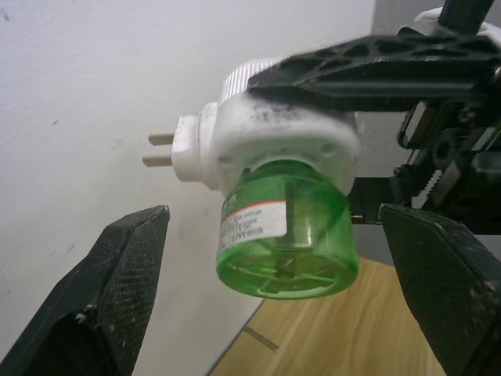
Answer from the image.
1. What's the green liquid bottle at (286, 236)'s width (inches)? Leave out the unit.
1.5
